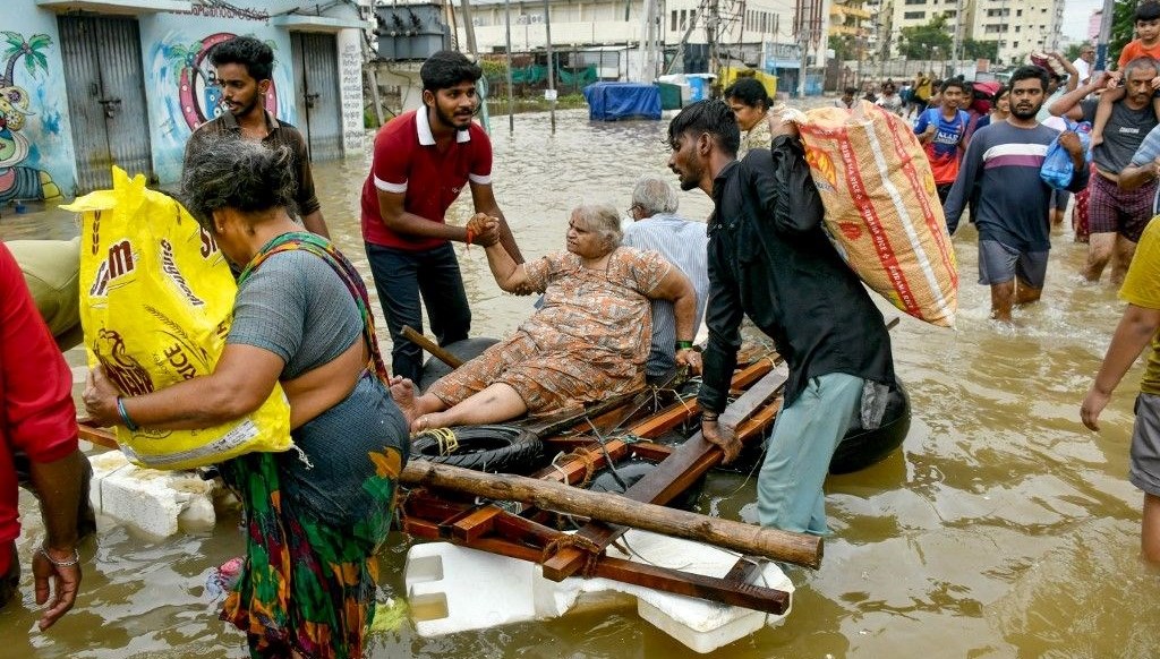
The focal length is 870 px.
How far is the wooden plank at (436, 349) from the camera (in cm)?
467.2
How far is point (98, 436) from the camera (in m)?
3.773
